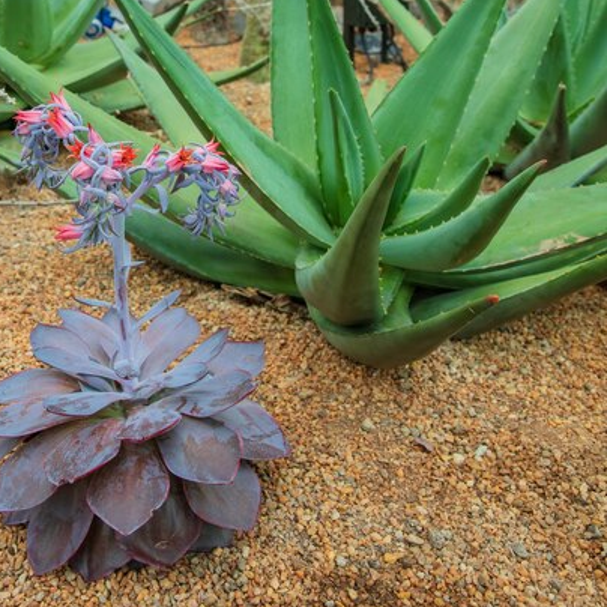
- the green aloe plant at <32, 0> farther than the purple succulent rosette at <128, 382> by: 0.9 m.
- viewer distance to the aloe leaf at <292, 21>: 1.7 m.
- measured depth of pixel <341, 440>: 1.5 m.
